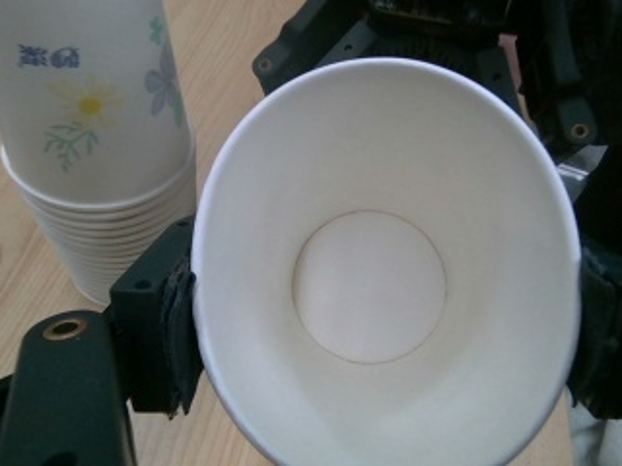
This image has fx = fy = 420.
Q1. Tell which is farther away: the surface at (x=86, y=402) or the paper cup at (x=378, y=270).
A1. the paper cup at (x=378, y=270)

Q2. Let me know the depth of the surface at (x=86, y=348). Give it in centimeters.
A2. roughly 6.1 centimeters

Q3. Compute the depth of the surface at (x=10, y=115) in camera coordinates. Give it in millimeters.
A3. roughly 133 millimeters

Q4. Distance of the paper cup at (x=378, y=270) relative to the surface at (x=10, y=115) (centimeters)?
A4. roughly 12.4 centimeters

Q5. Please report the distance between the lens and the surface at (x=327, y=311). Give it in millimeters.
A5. roughly 127 millimeters

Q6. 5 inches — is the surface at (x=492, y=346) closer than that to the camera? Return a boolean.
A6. true

